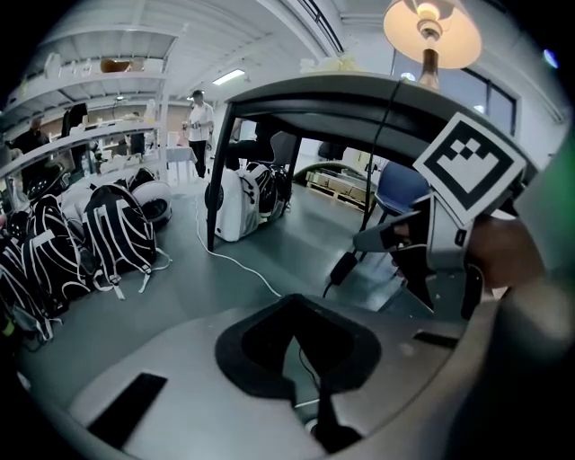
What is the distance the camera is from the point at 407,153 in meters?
0.42

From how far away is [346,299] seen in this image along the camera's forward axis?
608mm

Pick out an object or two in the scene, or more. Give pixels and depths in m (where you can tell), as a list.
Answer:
- switch [343, 267]: 0.217 m
- lamp [432, 31]

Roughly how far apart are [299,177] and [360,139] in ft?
6.51

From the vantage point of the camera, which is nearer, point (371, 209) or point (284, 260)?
point (284, 260)

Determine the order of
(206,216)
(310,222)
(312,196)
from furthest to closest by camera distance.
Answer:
(312,196), (310,222), (206,216)

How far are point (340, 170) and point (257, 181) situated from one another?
1.73 m

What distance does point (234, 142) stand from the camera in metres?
1.20

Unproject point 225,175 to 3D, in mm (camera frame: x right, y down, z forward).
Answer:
(-347, -296, 674)

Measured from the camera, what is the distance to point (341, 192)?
206.7 centimetres

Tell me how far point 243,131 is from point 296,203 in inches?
166.98

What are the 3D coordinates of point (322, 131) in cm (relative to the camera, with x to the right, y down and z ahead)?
(17.8, -53.9, 64.2)

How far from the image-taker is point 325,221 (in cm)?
132.5

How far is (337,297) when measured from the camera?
611 millimetres

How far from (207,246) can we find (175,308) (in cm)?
36.6

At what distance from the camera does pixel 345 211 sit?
171.2 centimetres

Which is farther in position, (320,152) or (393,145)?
(320,152)

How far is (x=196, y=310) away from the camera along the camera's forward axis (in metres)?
0.43
